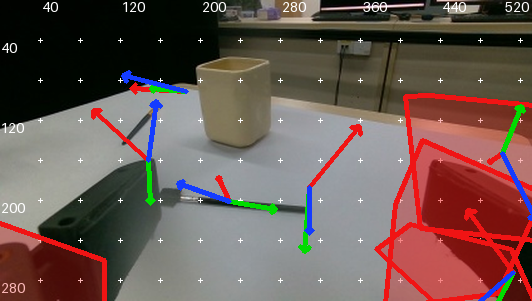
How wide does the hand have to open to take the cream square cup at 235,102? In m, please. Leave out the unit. 0.099
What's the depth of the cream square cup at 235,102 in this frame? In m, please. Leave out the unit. 0.350
